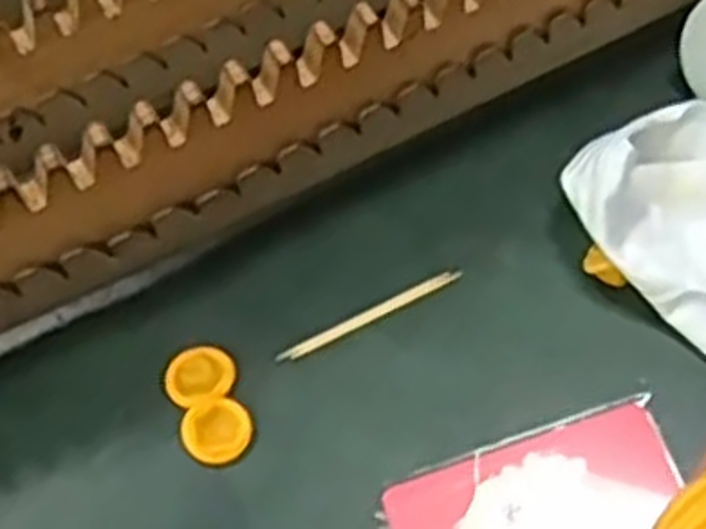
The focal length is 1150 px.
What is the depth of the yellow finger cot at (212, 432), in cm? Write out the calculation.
Opposite edges: (178, 432), (255, 432)
Actual size ≈ 2.4 cm
Apparent size = 255 - 178 = 77 px
Distance = focal length · actual size / apparent size = 1150 · 2.4 / 77 = 35.8 cm
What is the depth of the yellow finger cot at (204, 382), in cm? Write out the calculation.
Opposite edges: (162, 377), (238, 377)
Actual size ≈ 2.4 cm
Apparent size = 238 - 162 = 76 px
Distance = focal length · actual size / apparent size = 1150 · 2.4 / 76 = 36.3 cm
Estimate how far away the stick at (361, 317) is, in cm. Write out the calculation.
Opposite edges: (277, 362), (460, 272)
Actual size ≈ 6.7 cm
Apparent size = √((460 - 277)² + (362 - 272)²) = 204 px
Distance = focal length · actual size / apparent size = 1150 · 6.7 / 204 = 37.8 cm
